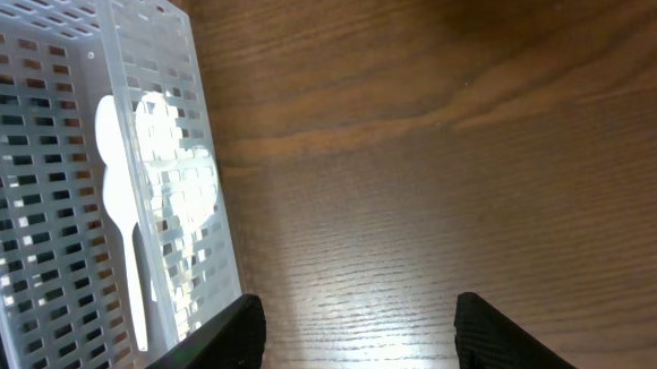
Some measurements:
> Could the gripper sweep through the whole left half of the photo and hit the white spoon @ (119, 197)?
yes
> If the image is split into two equal columns numbered 0 and 1 from the left, which holds the perforated container @ (56, 27), column 0 or column 1?
column 0
